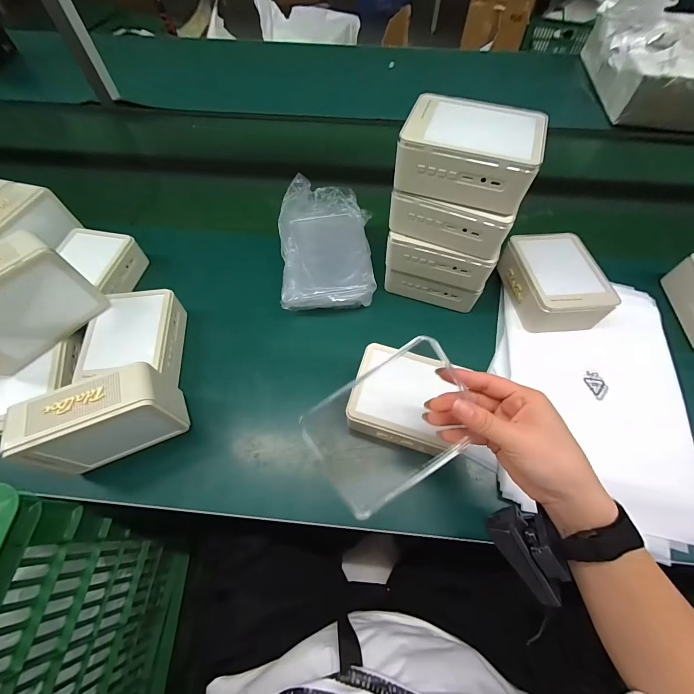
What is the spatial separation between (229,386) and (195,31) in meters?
1.648

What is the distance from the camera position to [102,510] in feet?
1.418

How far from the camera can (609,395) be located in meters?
0.411

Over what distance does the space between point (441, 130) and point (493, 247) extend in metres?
0.137

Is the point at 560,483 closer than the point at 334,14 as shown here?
Yes

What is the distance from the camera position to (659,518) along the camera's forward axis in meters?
0.363

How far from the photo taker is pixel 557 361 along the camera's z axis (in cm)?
43.6

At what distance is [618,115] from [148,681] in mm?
1454

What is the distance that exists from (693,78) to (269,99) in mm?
902

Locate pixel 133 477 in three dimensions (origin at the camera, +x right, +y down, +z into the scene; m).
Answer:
(-0.257, 0.157, 0.389)

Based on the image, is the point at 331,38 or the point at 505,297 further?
the point at 331,38

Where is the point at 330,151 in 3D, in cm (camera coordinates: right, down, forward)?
(-4.3, -51.1, 84.7)

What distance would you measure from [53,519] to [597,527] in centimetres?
53.8

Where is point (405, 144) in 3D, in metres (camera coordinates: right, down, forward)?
(0.059, -0.204, 0.326)

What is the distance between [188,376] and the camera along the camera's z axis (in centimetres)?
43.6

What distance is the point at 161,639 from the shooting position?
1.861 ft

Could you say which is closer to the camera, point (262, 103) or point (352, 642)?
point (352, 642)

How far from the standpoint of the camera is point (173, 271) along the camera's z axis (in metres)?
0.532

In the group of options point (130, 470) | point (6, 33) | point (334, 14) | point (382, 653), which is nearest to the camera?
point (382, 653)

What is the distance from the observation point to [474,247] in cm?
38.7

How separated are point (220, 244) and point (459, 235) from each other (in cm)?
38.9

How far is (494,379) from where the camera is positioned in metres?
0.288

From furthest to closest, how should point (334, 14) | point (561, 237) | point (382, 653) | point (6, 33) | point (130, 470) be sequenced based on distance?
point (334, 14)
point (6, 33)
point (561, 237)
point (130, 470)
point (382, 653)
